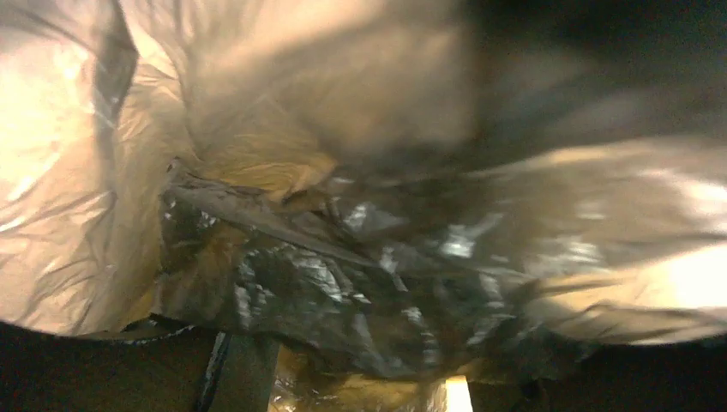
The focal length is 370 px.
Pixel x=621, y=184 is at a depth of 0.06 m.
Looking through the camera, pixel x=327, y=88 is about 0.08 m away.
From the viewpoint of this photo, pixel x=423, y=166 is 0.07 m away.
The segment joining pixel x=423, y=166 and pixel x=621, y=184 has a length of 0.03 m.
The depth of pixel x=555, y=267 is 0.07 m.
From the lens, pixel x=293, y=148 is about 0.08 m away.
